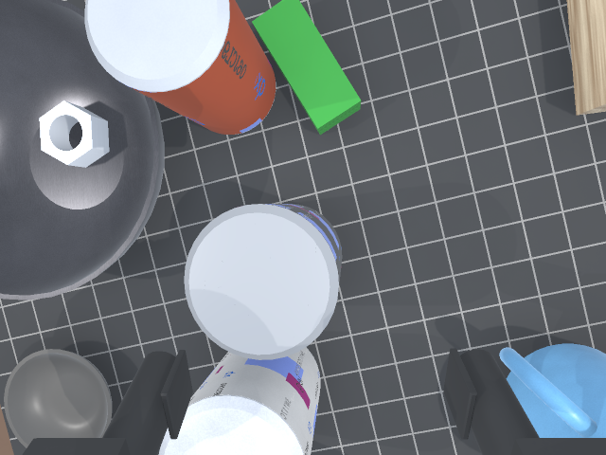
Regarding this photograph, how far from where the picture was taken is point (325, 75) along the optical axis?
0.263 metres

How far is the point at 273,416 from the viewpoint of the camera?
0.637 feet

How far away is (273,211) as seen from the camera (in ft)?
0.613

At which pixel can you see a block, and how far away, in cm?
(307, 63), 26.4 cm

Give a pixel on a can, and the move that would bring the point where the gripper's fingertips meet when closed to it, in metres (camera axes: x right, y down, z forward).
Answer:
(264, 279), offset (-0.022, -0.026, 0.045)

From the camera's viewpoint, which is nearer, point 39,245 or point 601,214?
point 601,214

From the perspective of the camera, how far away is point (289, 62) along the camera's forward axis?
26.5cm

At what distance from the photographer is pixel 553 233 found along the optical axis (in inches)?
10.91

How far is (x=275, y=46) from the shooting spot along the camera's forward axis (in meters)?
0.266

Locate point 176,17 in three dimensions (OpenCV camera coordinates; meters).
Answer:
(-0.053, -0.089, 0.173)

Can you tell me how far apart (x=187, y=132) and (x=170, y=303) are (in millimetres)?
129

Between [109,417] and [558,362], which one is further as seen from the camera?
[109,417]

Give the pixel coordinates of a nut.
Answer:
(61, 129)

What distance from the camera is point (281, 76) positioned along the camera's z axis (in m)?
0.291

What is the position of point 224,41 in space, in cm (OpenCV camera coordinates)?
(-3.4, -8.0, 17.7)

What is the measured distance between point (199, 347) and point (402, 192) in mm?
189

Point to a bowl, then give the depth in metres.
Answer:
[50,194], 0.311 metres

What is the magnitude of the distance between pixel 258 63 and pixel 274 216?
100mm

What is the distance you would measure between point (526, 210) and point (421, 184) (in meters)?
0.072

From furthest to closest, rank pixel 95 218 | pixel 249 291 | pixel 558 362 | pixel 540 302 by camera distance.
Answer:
1. pixel 95 218
2. pixel 540 302
3. pixel 558 362
4. pixel 249 291

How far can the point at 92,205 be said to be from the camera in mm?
308

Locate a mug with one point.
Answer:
(572, 378)
